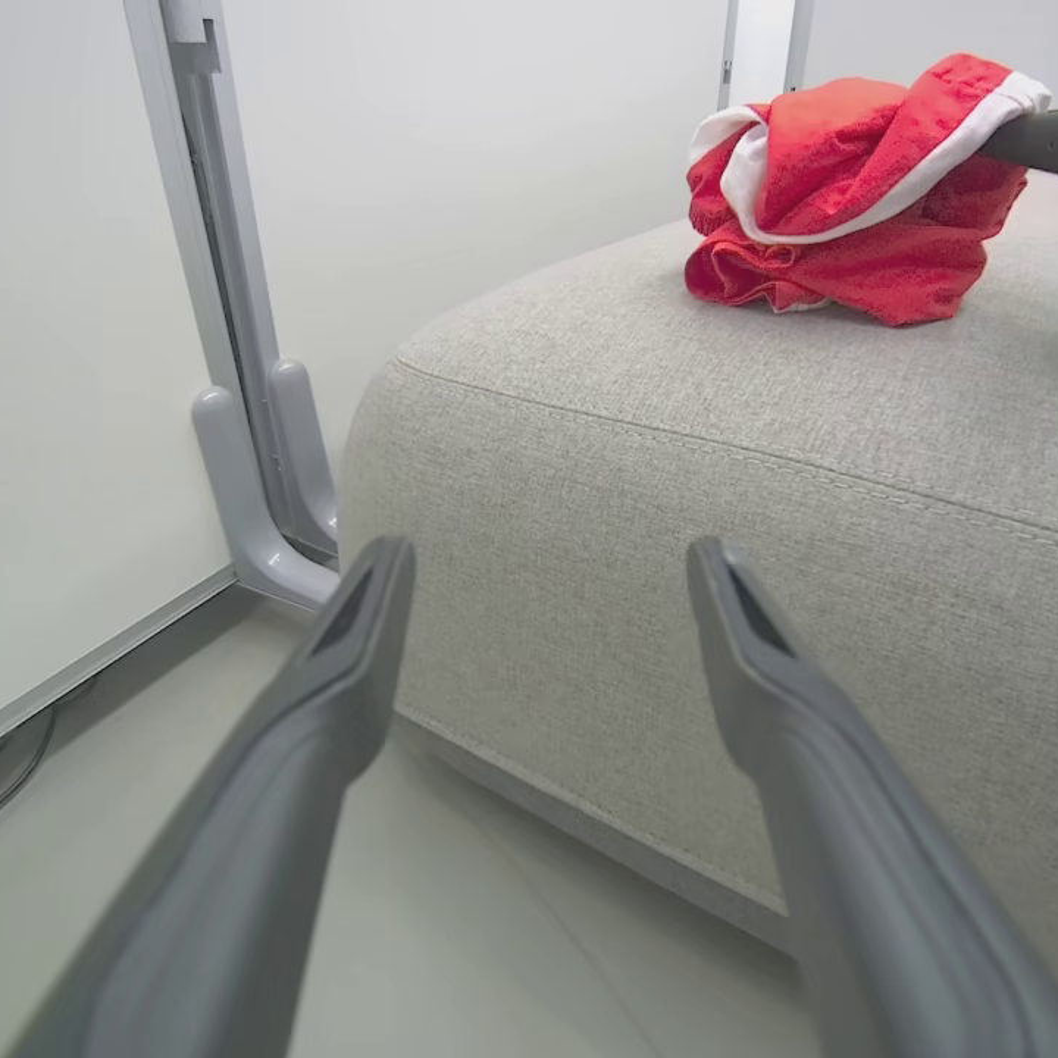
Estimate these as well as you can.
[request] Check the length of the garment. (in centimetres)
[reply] I'd say 15.0 cm.
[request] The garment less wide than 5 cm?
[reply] No.
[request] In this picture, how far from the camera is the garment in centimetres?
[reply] Roughly 30.0 cm from the viewpoint.
